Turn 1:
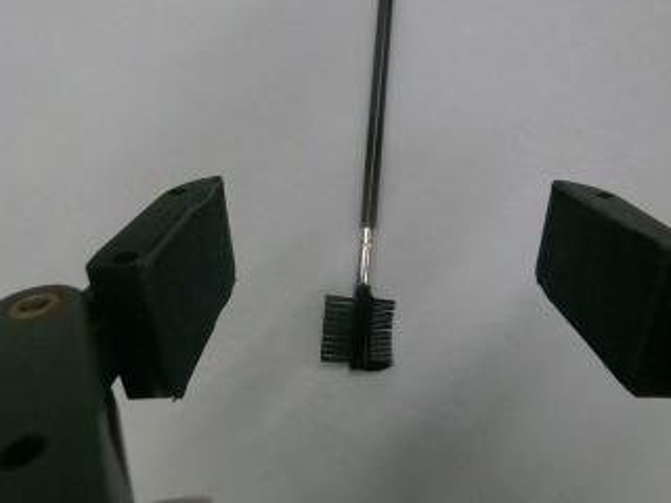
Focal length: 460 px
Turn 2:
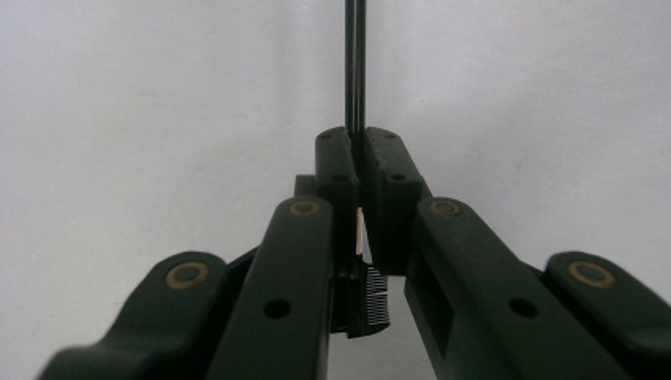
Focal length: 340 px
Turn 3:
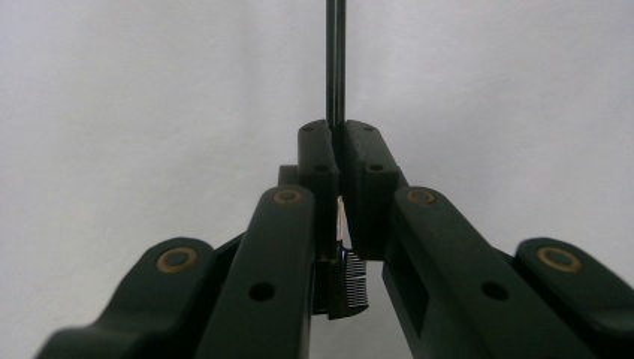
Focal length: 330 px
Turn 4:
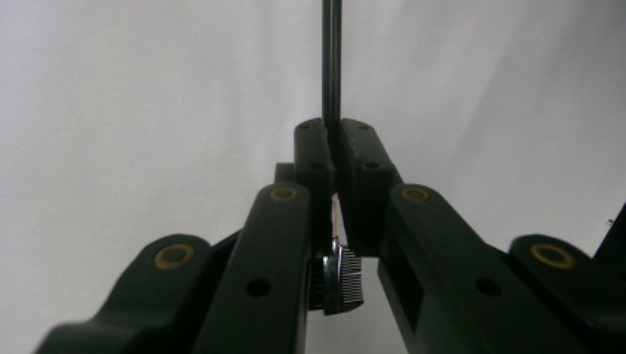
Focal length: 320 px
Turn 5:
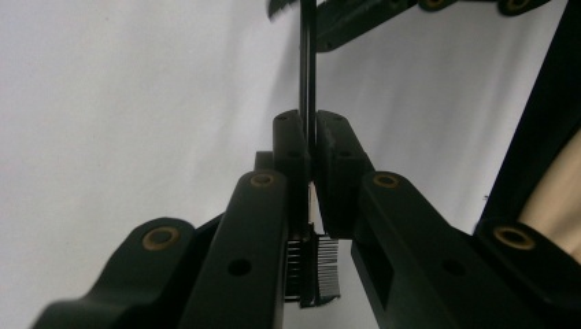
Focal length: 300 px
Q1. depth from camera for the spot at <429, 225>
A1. Roughly 0.061 metres.

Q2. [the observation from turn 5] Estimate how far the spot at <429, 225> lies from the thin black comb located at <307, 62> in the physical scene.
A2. That's roughly 0.069 metres.

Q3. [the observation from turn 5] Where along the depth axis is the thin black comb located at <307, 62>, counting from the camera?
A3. Roughly 0.105 metres from the viewpoint.

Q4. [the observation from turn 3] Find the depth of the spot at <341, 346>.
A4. About 0.151 metres.

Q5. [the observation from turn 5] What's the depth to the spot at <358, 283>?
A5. I'd estimate 0.180 metres.

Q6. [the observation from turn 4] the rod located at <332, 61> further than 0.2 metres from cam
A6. no

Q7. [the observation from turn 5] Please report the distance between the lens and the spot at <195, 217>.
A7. 0.159 metres or so.

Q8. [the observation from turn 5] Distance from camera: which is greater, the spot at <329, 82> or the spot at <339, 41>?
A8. The spot at <329, 82>.

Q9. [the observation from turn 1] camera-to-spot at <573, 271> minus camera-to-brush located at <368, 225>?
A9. -0.071 metres, approximately.

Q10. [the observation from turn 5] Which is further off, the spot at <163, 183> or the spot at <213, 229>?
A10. The spot at <163, 183>.

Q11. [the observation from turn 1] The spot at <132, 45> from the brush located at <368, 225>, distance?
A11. Straight line: 0.123 metres.

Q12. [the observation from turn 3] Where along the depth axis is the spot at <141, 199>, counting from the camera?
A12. The spot at <141, 199> sits about 0.143 metres away.

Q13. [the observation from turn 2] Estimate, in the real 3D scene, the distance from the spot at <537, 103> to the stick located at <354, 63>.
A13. roughly 0.073 metres

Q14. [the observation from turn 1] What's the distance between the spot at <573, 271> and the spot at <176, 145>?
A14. The distance is about 0.148 metres.

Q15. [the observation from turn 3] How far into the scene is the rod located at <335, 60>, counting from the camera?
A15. Maybe 0.104 metres.

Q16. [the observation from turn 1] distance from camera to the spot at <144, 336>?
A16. Looks like 0.079 metres.

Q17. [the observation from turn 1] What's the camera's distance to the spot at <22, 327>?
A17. 0.070 metres, roughly.

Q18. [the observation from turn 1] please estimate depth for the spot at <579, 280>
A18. Maybe 0.094 metres.

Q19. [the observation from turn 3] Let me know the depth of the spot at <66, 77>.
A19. Its depth is about 0.137 metres.

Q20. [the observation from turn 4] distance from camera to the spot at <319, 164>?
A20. About 0.090 metres.

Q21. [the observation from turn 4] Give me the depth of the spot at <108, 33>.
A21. It's roughly 0.141 metres from the lens.

